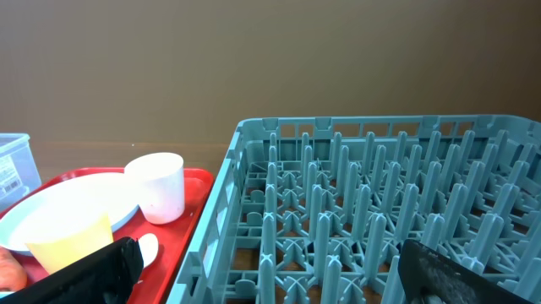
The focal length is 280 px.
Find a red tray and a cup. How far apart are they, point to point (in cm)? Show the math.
Red tray: pixel (173, 233), depth: about 36.6 cm
Cup: pixel (155, 171), depth: about 37.0 cm
Gap across the image: about 8.7 cm
Depth gap = 37.0 - 36.6 = 0.4 cm
Straight-line distance = sqrt(gap across the image^2 + depth gap^2) = sqrt(8.7^2 + 0.4^2) = 8.7 cm
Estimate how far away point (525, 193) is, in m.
0.407
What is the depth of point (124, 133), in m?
0.674
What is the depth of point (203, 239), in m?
0.209
